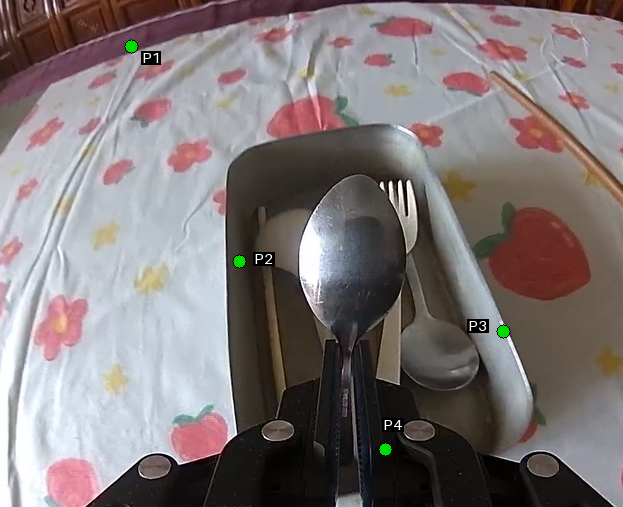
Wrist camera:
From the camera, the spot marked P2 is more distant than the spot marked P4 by 14.3 centimeters.
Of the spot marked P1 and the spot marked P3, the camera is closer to the spot marked P3.
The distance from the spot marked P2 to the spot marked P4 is 15.7 centimeters.
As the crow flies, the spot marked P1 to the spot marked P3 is 106.0 centimeters.
